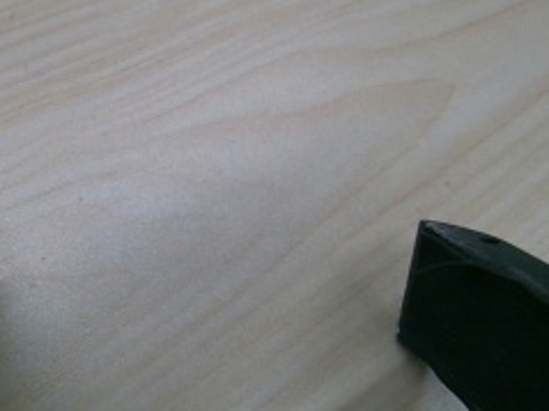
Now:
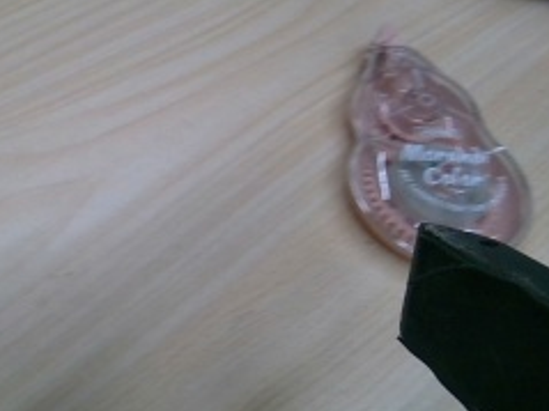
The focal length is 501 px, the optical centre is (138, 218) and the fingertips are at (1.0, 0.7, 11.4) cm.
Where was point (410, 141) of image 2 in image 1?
out of view
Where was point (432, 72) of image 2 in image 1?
out of view
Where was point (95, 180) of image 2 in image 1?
[450, 82]
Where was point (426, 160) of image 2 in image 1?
out of view
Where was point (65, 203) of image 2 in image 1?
[422, 104]
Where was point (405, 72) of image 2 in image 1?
out of view
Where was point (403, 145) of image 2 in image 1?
out of view
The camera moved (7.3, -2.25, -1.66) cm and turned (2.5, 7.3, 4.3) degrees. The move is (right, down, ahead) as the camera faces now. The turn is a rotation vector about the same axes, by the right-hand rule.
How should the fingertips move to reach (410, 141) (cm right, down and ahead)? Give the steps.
Match in image 1: out of view, so can't triangulate
Depth ≈ 15.7 cm
Right of the camera = (x − centre x) × depth / focal length = (410 − 138) × 15.7 / 501 = 8.5 cm
Down from the camera = (y − centre y) × depth / focal length = (141 − 218) × 15.7 / 501 = -2.4 cm
Offset = (right, down, depth) − fingertips = (8.5, -2.4, 15.7) − (1.0, 0.7, 11.4) = (7.5, -3.1, 4.3) cm
Would the fingertips close on that exact spot? no
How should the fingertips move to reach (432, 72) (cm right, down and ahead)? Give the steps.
Match in image 1: out of view, so can't triangulate
Depth ≈ 17.0 cm
Right of the camera = (x − centre x) × depth / focal length = (432 − 138) × 17.0 / 501 = 10.0 cm
Down from the camera = (y − centre y) × depth / focal length = (72 − 218) × 17.0 / 501 = -5.0 cm
Offset = (right, down, depth) − fingertips = (10.0, -5.0, 17.0) − (1.0, 0.7, 11.4) = (9.0, -5.7, 5.6) cm
Would the fingertips close on that exact spot? no
